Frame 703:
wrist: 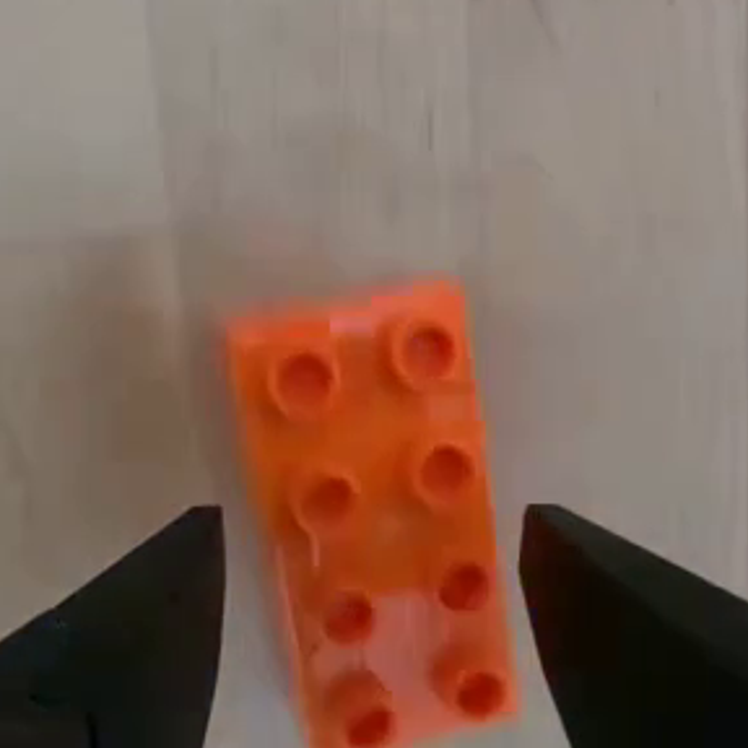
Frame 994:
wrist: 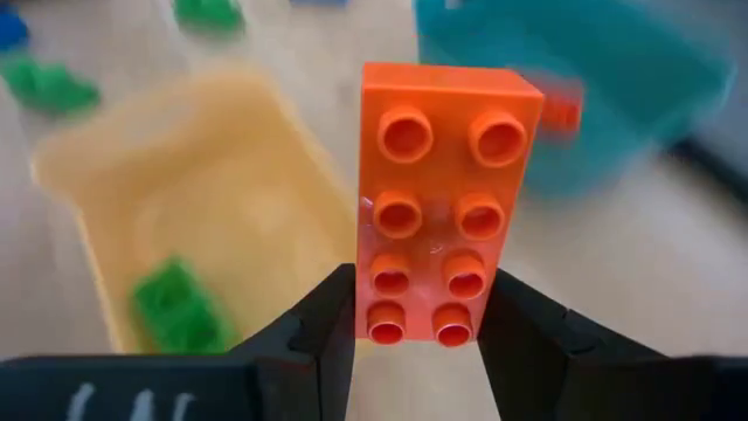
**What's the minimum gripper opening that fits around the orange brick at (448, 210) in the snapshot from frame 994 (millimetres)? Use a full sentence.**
The orange brick at (448, 210) in the snapshot from frame 994 measures 30 millimeters across.

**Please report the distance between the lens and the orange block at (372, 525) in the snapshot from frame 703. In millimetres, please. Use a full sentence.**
Along the camera's viewing axis, the orange block at (372, 525) in the snapshot from frame 703 is 109 millimeters out.

